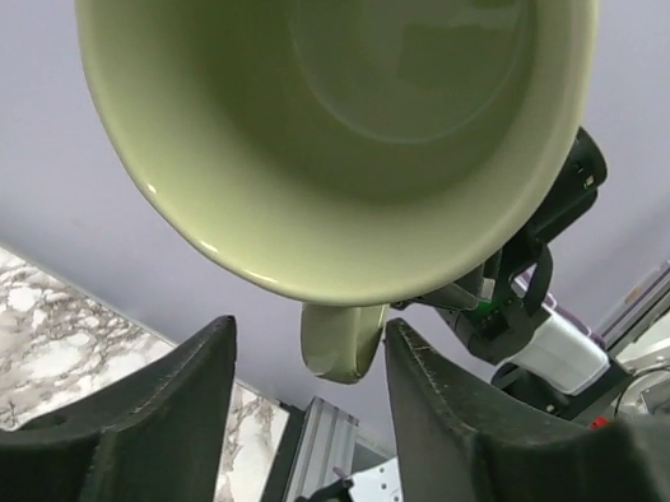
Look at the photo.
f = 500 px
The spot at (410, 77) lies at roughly 151 mm from the camera.
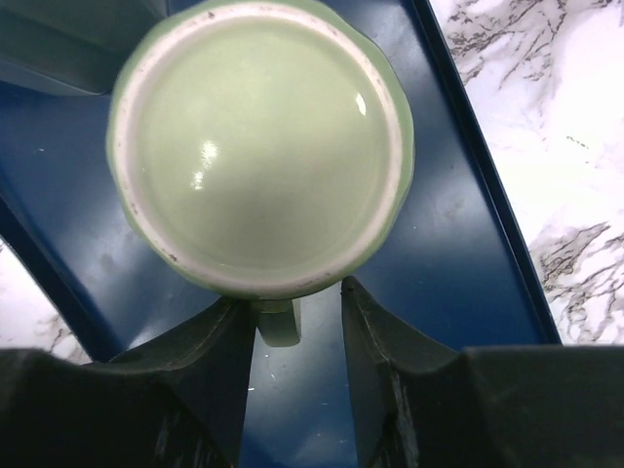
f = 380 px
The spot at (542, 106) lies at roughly 182 mm from the camera.
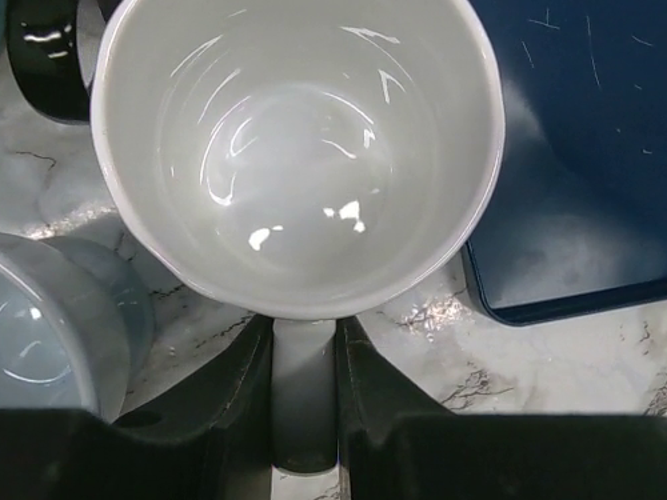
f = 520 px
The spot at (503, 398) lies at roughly 218 mm from the camera.
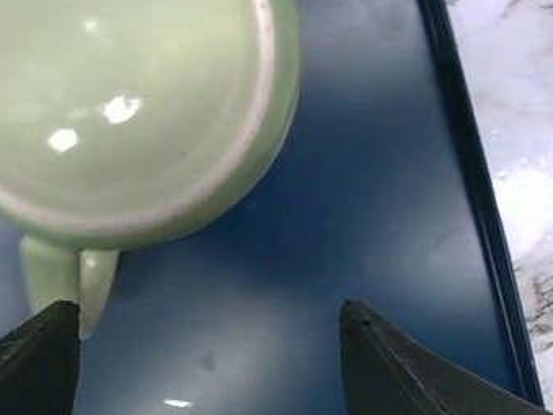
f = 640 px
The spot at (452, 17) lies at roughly 212 mm from the camera.
